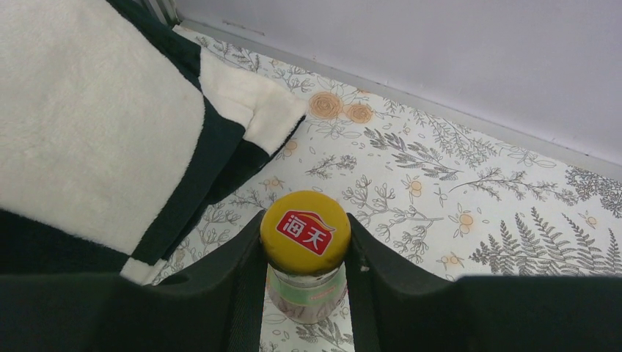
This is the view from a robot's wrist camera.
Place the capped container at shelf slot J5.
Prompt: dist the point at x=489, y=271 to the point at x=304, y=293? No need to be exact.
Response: 23 cm.

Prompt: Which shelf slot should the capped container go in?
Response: Slot J5

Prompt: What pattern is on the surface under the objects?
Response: It has leafy plant drawings with some orange flowers on a white background.

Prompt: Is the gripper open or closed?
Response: The gripper is partly open, with a finger on each side of a capped container.

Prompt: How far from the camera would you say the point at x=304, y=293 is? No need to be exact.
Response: 13 cm.

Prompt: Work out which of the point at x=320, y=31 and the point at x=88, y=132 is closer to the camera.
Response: The point at x=88, y=132.

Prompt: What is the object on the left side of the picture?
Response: White and dark green fabric

